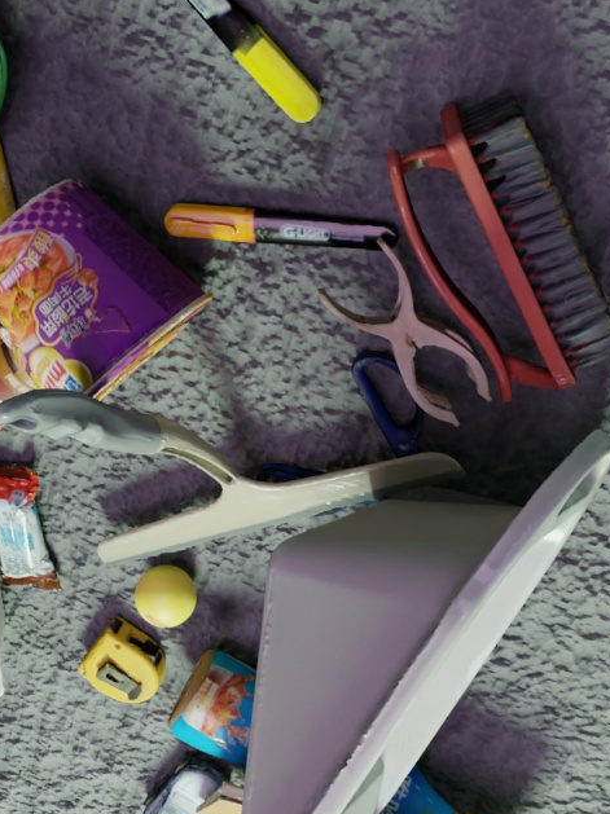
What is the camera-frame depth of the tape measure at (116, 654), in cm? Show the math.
Edge pixels: (93, 642), (159, 688)
Real size across the line of sight ~ 5.6 cm
Size in pixels = sqrt((159 - 93)**2 + (688 - 642)**2) = 80 px
Focal length ~ 1190 px
Depth = focal length * real size / size in pixels = 1190 * 5.6 / 80 = 83.3 cm
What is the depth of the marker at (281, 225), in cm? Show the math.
Edge pixels: (164, 218), (398, 238)
Real size across the line of sight ~ 12.3 cm
Size in pixels = sqrt((398 - 164)**2 + (238 - 218)**2) = 235 px
Depth = focal length * real size / size in pixels = 1190 * 12.3 / 235 = 62.3 cm
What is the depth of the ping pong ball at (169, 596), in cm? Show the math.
Edge pixels: (133, 596), (197, 596)
Real size across the line of sight ~ 4.2 cm
Size in pixels = 197 - 133 = 64 px
Depth = focal length * real size / size in pixels = 1190 * 4.2 / 64 = 78.1 cm
